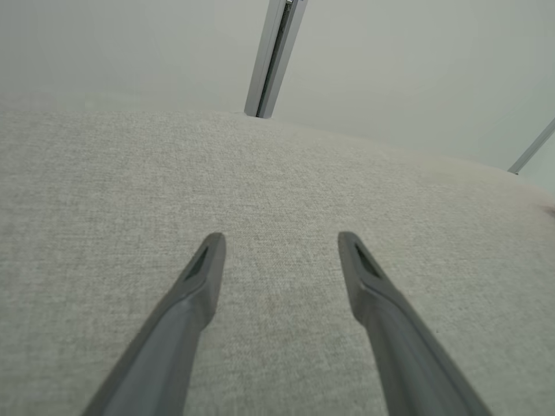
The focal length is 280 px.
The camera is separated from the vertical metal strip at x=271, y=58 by 24.1 in.
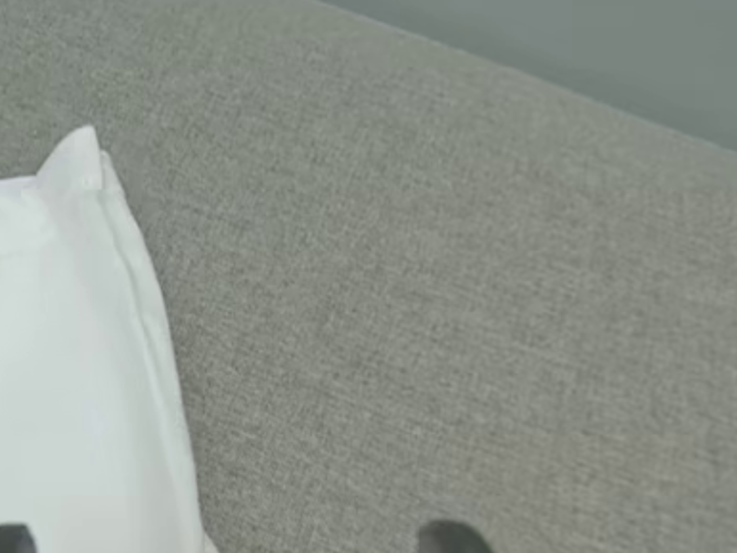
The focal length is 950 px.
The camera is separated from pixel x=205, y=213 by 9.1 in.
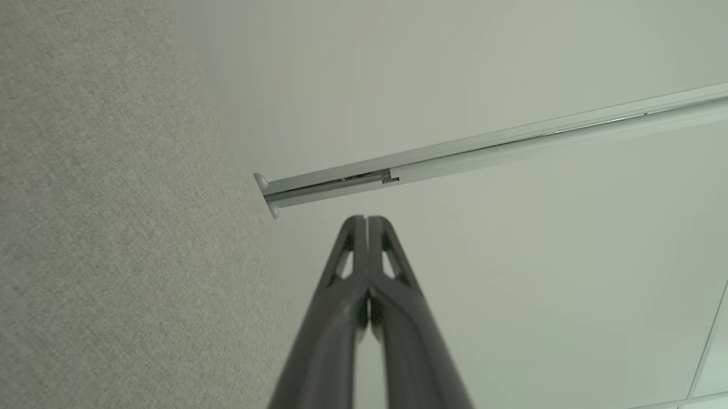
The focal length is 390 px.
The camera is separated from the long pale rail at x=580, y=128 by 25.5 in.
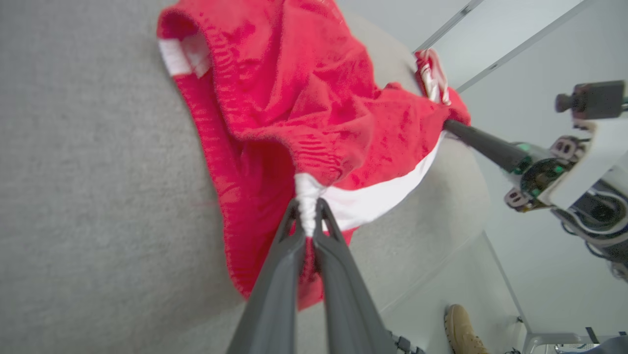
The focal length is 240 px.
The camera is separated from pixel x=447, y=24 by 40.9 in.
